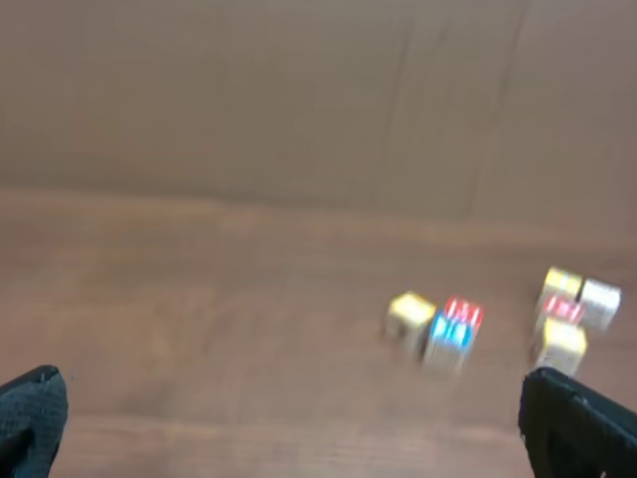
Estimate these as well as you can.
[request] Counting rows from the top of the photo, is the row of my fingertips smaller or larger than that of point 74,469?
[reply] Smaller
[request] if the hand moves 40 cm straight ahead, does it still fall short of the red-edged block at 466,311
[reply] No
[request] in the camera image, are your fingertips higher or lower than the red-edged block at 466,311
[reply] Lower
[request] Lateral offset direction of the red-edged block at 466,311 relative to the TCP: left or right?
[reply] Right
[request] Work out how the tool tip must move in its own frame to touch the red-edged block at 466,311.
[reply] Right by 15.4 cm / down by 15.5 cm / forward by 24.3 cm
